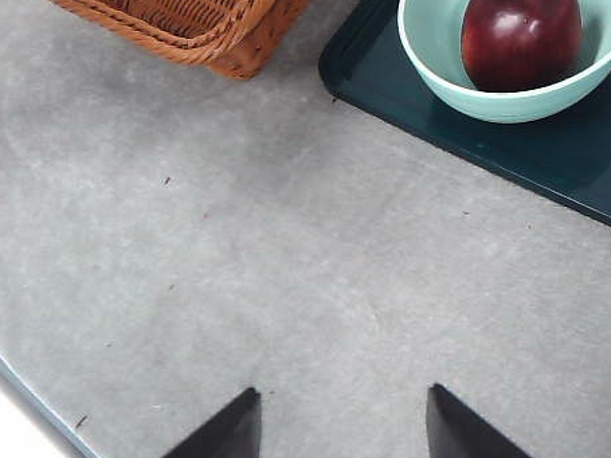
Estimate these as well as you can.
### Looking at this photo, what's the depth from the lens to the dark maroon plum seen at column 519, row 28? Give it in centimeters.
29.6 cm

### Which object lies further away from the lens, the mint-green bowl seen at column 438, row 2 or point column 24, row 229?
Point column 24, row 229

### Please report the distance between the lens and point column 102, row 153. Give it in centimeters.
43.8 cm

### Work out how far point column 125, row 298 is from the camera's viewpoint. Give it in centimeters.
37.9 cm

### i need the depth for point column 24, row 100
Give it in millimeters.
488 mm

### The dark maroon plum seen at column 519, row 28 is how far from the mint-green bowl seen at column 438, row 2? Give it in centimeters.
6.4 cm

